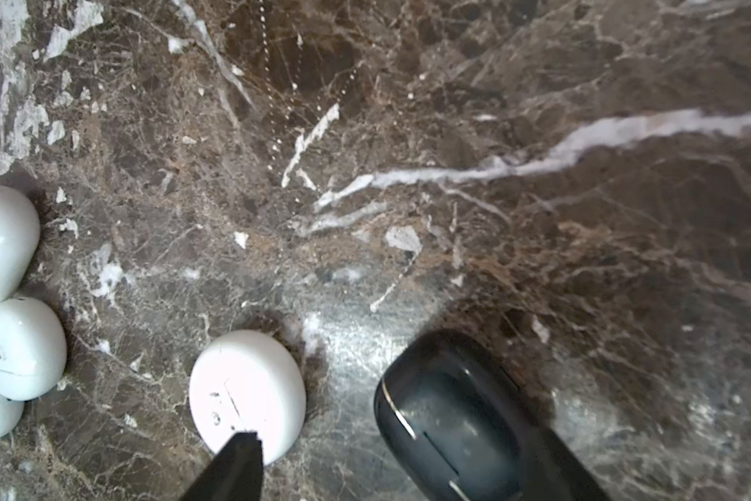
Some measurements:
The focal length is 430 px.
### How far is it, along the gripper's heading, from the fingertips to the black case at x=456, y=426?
~28 millimetres

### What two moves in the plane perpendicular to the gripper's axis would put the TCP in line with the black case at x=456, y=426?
right by 21 millimetres, then down by 26 millimetres

